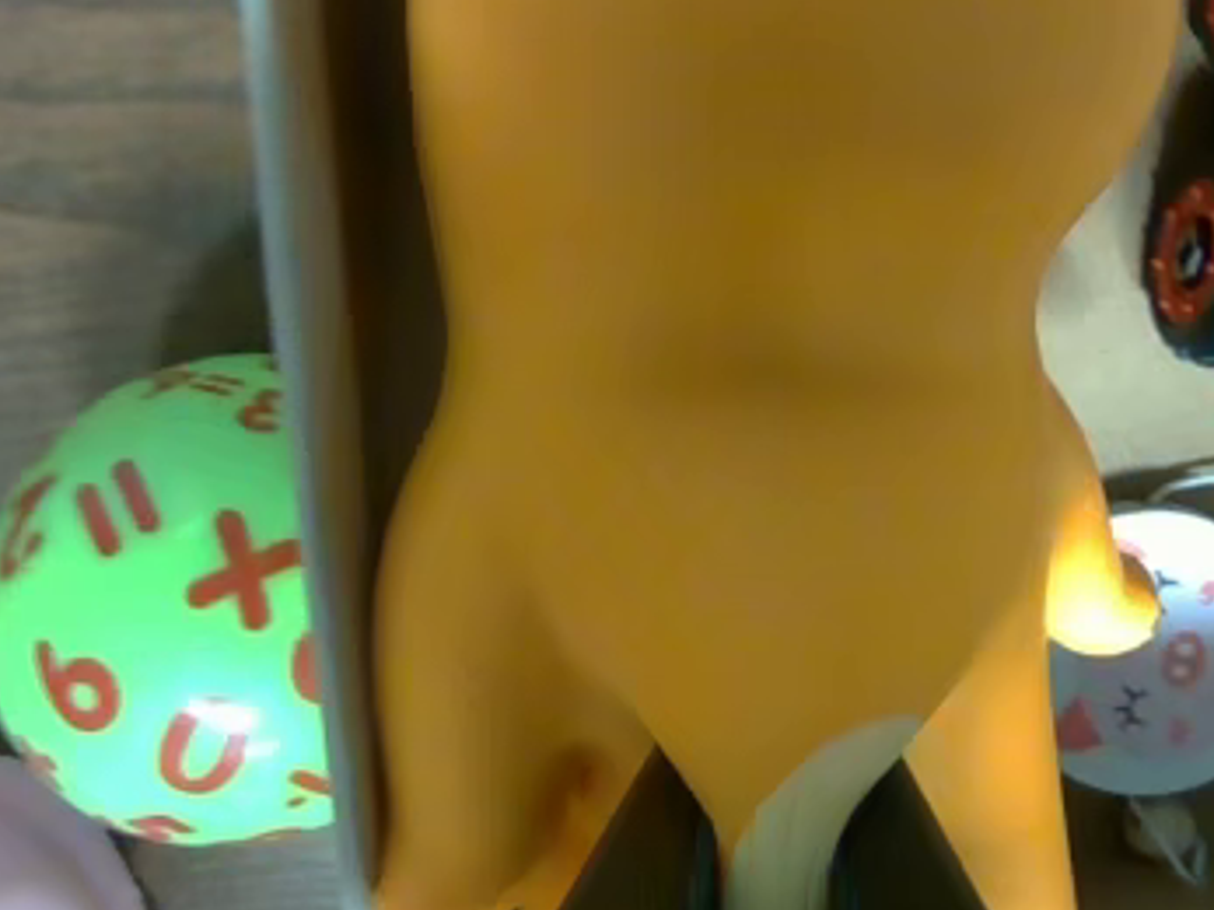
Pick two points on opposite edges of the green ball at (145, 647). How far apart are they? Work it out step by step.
Actual size: about 5.5 cm
Opposite edges: (117, 390), (167, 842)
Size in pixels = sqrt((167 - 117)^2 + (842 - 390)^2) = 455 px
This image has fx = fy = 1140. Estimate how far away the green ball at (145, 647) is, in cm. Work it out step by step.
Distance from the camera = focal length * actual size / size in pixels = 1140 * 5.5 / 455 = 13.8 cm
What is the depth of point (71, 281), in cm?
18.5
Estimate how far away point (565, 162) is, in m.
0.08
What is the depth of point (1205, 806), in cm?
20.3
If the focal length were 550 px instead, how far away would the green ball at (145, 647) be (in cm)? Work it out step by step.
Distance from the camera = focal length * actual size / size in pixels = 550 * 5.5 / 455 = 6.6 cm
